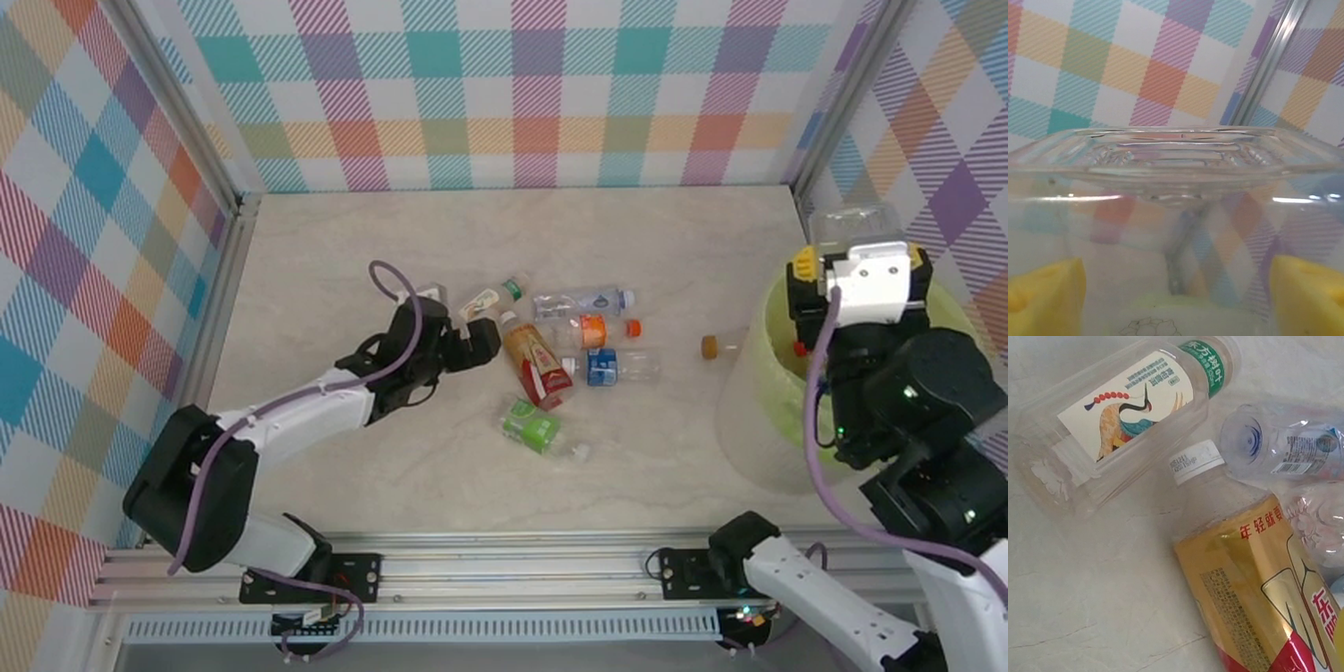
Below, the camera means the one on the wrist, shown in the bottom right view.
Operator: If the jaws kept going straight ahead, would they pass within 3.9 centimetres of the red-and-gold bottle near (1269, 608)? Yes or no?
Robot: No
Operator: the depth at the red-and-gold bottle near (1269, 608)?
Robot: 17.1 centimetres
